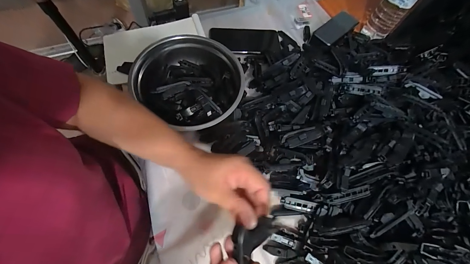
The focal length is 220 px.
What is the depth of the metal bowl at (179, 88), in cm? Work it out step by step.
Edges: (127, 82), (245, 82)
Real size: about 23.2 cm
Size in pixels = 245 - 127 = 118 px
Depth = focal length * real size / size in pixels = 220 * 23.2 / 118 = 43.3 cm
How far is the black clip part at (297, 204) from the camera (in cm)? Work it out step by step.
Edges: (280, 201), (315, 208)
Real size: about 6.1 cm
Size in pixels = sqrt((315 - 280)^2 + (208 - 201)^2) = 36 px
Depth = focal length * real size / size in pixels = 220 * 6.1 / 36 = 37.3 cm
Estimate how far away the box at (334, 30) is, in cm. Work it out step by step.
Edges: (314, 44), (353, 16)
Real size: about 11.6 cm
Size in pixels = sqrt((353 - 314)^2 + (44 - 16)^2) = 48 px
Depth = focal length * real size / size in pixels = 220 * 11.6 / 48 = 53.2 cm
